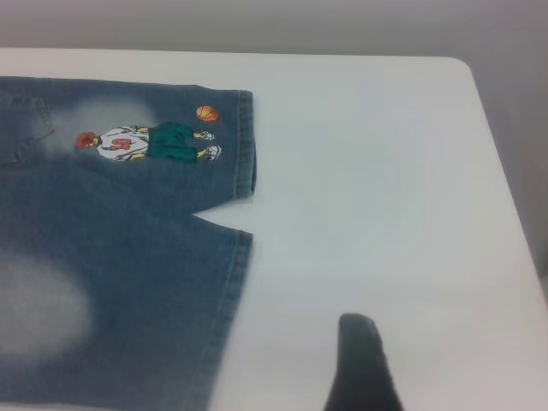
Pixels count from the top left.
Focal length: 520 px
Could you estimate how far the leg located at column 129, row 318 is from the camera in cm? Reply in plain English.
47.9 centimeters, roughly.
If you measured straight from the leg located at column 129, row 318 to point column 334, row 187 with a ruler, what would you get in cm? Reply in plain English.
Roughly 26.0 centimeters.
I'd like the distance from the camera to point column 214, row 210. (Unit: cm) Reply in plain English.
Close to 55.9 centimeters.
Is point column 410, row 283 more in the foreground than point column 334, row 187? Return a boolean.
true
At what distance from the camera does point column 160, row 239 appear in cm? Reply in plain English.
The camera is 52.6 centimeters from point column 160, row 239.
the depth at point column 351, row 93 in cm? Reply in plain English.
Looks like 69.0 centimeters.
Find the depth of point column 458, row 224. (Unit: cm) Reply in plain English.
Its depth is about 55.5 centimeters.
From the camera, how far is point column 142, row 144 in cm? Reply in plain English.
Around 60.9 centimeters.
